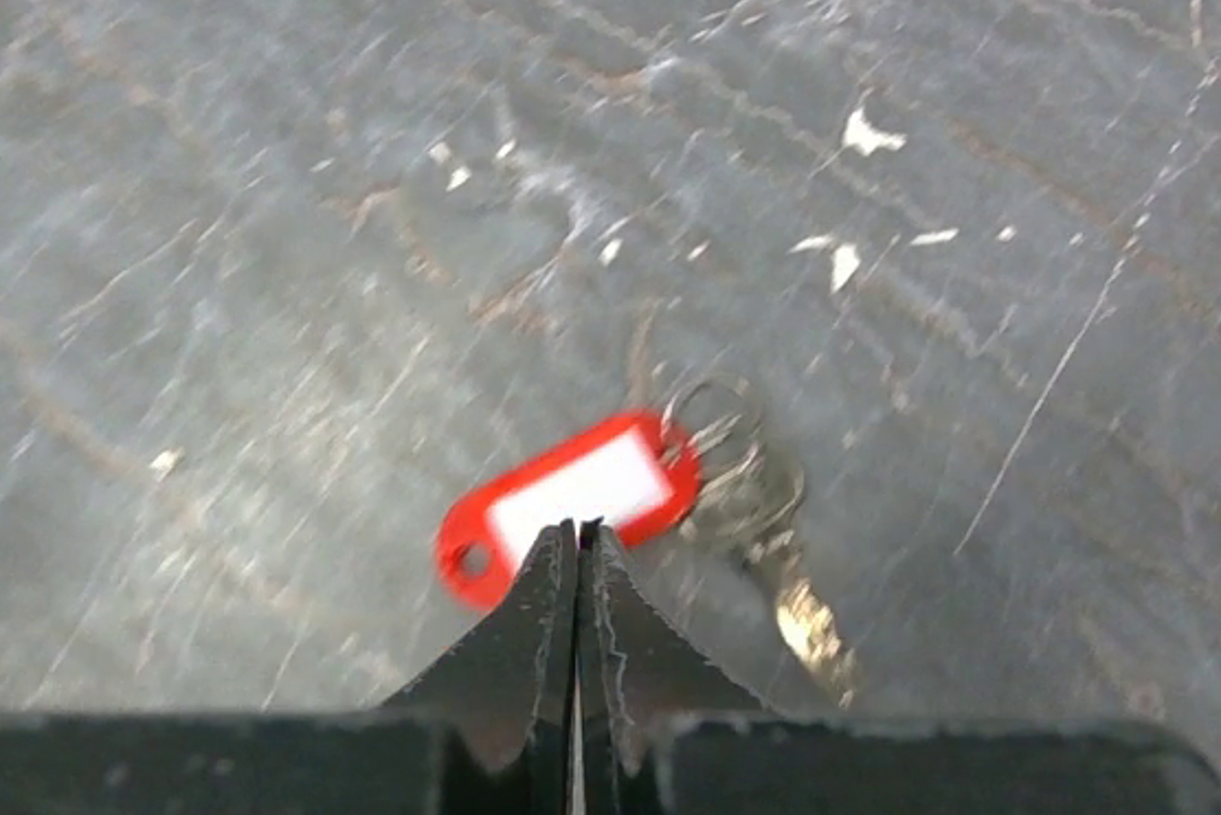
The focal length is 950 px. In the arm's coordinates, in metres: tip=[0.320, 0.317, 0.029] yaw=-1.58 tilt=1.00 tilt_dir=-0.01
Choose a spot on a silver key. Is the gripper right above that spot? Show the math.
Silver key: at (752, 490)
Going straight down, the gripper lands at: (580, 545)
Offset right in the picture ~ 0.030 m
Offset up in the picture ~ 0.009 m
Picture right, in the arm's axes = (cos(yaw), sin(yaw)) = (cos(-1.58), sin(-1.58)) = (-0.009, -1.000)
Picture up, in the arm's axes = (-sin(yaw), cos(yaw)) = (1.000, -0.009)
Move = offset right * picture right + offset up * picture up = 0.030 * (-0.009, -1.000) + 0.009 * (1.000, -0.009) = (0.009, -0.030) m
Target = tip + move = (0.320, 0.317) + (0.009, -0.030) = (0.329, 0.287) m
Distance to move = sqrt(0.009**2 + (-0.030)**2) = 0.031 m
Lined up (within 0.02 m)? 0.031 >= 0.02, so no
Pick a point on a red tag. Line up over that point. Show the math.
Red tag: at (602, 477)
Going straight down, the gripper lands at: (580, 545)
Offset right in the picture ~ 0.004 m
Offset up in the picture ~ 0.011 m
Picture right, in the arm's axes = (cos(yaw), sin(yaw)) = (cos(-1.58), sin(-1.58)) = (-0.009, -1.000)
Picture up, in the arm's axes = (-sin(yaw), cos(yaw)) = (1.000, -0.009)
Move = offset right * picture right + offset up * picture up = 0.004 * (-0.009, -1.000) + 0.011 * (1.000, -0.009) = (0.011, -0.004) m
Target = tip + move = (0.320, 0.317) + (0.011, -0.004) = (0.331, 0.313) m
Distance to move = sqrt(0.011**2 + (-0.004)**2) = 0.012 m
Lined up to begin with (within 0.02 m)? 0.012 < 0.02, so yes
